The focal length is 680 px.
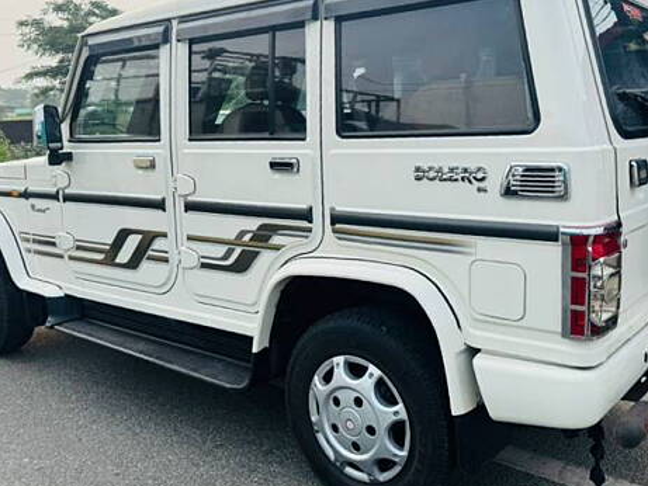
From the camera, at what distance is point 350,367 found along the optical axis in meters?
2.93

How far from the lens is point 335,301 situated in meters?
3.19

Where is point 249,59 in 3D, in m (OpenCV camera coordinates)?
(-0.36, -0.89, 3.28)

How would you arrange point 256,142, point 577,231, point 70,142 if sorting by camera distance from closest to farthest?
point 577,231 < point 256,142 < point 70,142

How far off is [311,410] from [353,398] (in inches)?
10.5

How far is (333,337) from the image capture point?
2922 mm

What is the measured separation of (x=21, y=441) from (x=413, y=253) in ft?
8.15

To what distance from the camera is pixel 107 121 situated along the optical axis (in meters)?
4.07

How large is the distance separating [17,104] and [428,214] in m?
69.8

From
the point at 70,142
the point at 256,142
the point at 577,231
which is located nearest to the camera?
the point at 577,231

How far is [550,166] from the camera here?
2.31m

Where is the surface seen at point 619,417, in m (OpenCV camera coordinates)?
(1.12, 0.66, 2.55)

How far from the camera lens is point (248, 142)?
327 centimetres

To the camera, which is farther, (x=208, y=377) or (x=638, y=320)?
(x=208, y=377)

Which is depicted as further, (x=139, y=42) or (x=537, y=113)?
(x=139, y=42)

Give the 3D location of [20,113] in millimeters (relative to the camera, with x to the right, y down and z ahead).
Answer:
(-20474, -8812, 46609)

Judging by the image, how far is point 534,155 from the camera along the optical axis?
92.5 inches

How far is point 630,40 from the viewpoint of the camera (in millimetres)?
2979

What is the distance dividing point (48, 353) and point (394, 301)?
330 centimetres

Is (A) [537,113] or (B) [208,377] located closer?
(A) [537,113]

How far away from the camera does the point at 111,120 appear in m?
4.04

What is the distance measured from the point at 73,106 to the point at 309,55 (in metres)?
1.95

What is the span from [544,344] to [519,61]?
103 centimetres
